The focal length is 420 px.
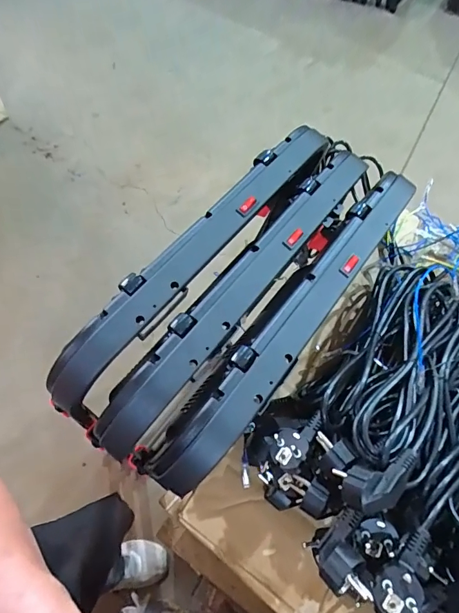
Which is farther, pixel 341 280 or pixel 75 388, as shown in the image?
pixel 341 280

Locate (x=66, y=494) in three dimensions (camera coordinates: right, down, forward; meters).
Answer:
(-0.514, 0.591, 1.312)

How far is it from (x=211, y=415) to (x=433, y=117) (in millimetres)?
2169

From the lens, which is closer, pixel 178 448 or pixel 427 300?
pixel 178 448

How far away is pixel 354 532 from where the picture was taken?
0.366 metres

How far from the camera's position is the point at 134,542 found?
1.194 metres

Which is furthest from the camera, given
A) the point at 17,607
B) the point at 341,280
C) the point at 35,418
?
the point at 35,418

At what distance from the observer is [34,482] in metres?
1.340

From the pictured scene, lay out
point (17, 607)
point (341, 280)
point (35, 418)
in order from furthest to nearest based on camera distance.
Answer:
point (35, 418) > point (341, 280) > point (17, 607)

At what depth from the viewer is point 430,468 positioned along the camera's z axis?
1.251ft

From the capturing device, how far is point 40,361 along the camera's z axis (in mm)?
1424

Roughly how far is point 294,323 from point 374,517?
0.185 metres

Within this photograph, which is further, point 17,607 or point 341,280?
point 341,280

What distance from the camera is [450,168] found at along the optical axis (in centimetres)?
186.9

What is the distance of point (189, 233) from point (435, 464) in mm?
329

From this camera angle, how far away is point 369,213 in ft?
1.577

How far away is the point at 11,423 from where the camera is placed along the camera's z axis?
1.401m

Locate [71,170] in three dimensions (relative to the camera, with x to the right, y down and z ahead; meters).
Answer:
(-0.697, -0.598, 1.838)

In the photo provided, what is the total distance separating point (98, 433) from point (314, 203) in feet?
1.112

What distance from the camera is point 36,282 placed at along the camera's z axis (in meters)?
1.538

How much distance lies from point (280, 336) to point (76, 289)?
48.27 inches

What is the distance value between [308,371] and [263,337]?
0.149 m

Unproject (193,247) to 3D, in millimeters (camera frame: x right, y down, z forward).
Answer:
(-38, -63, 447)
